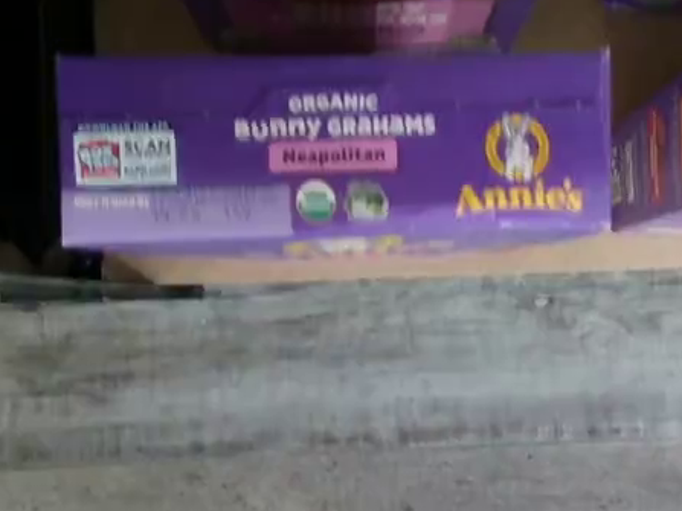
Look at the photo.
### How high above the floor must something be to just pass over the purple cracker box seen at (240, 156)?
about 277 millimeters

